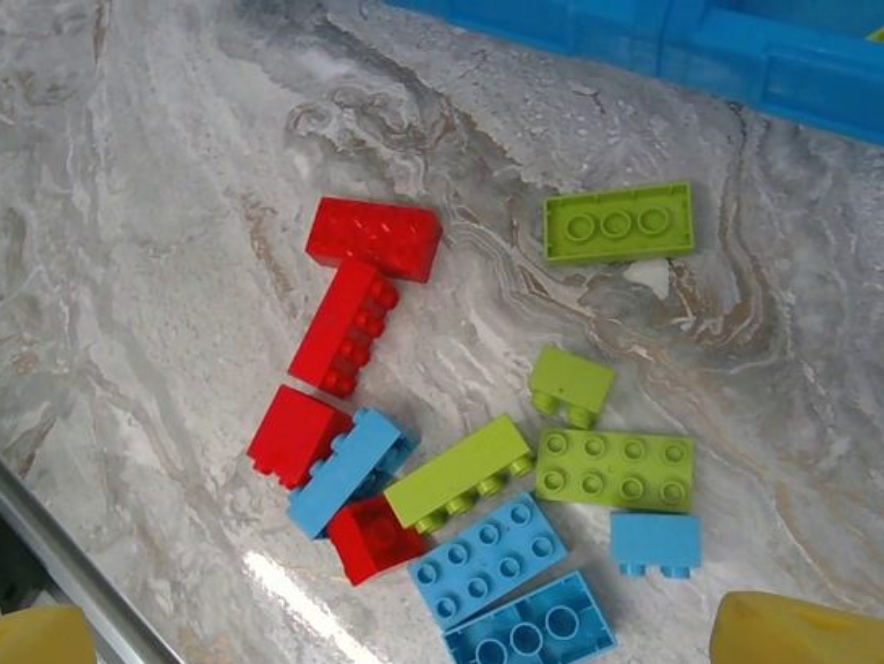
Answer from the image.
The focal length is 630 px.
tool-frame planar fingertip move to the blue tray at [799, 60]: Right: 6.0 inches, up: 3.3 inches
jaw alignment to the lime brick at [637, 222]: Right: 4.3 inches, up: 0.7 inches
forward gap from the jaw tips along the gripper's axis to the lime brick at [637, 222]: 8.7 inches
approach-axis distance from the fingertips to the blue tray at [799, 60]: 7.7 inches
